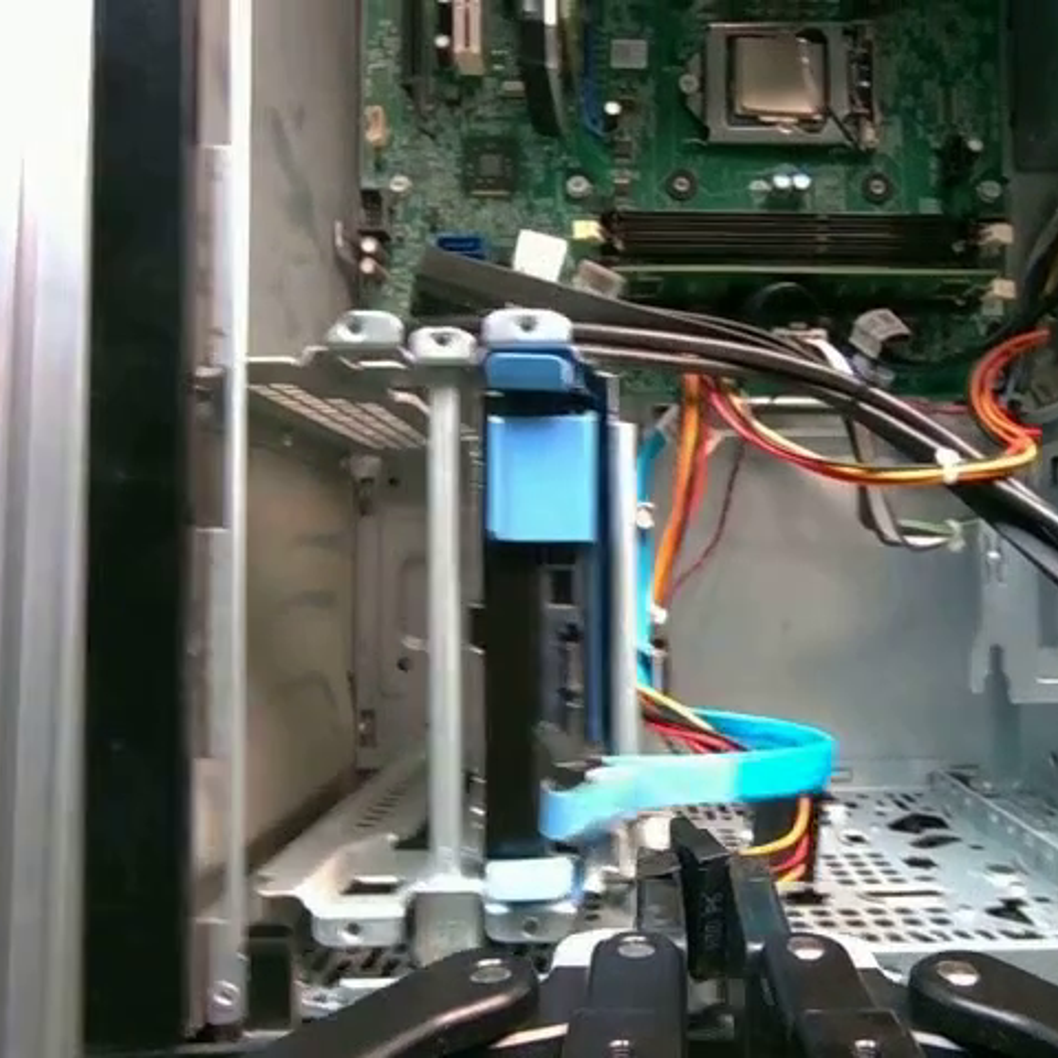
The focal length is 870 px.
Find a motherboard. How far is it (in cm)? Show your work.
Location: (770, 164)
Endpoints: (362, 184), (1006, 184)
Size in the image = 1006 − 362 = 644 px
Physical size ≈ 24.4 cm
Depth = focal length × physical size / size in the image = 870 × 24.4 / 644 = 33.0 cm
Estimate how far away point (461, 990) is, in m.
0.10
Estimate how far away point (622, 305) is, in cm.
25.4
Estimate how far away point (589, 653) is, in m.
0.19
